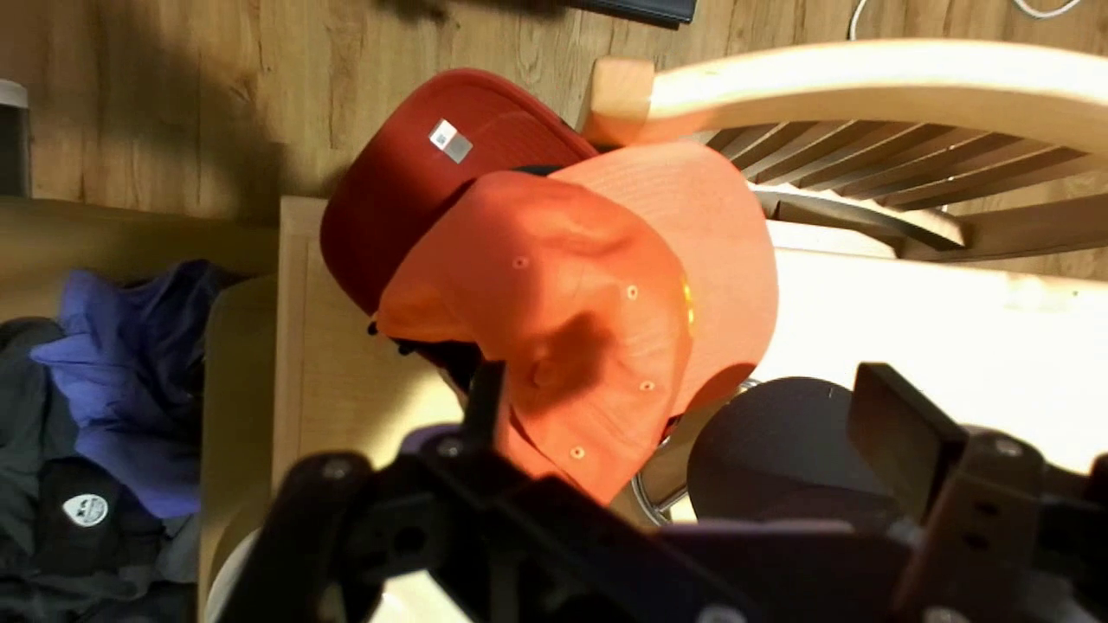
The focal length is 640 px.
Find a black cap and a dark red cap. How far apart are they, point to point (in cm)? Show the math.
Black cap: pixel (778, 433), depth ≈ 36.1 cm
Dark red cap: pixel (433, 181), depth ≈ 41.8 cm
Difference across the image ≈ 25.9 cm
Depth difference = 41.8 − 36.1 = 5.7 cm
Straight-line distance = √(difference across the image² + depth difference²) = √(25.9² + 5.7²) = 26.5 cm
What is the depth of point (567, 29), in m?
1.166
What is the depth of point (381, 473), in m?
0.114
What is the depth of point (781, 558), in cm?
9.0
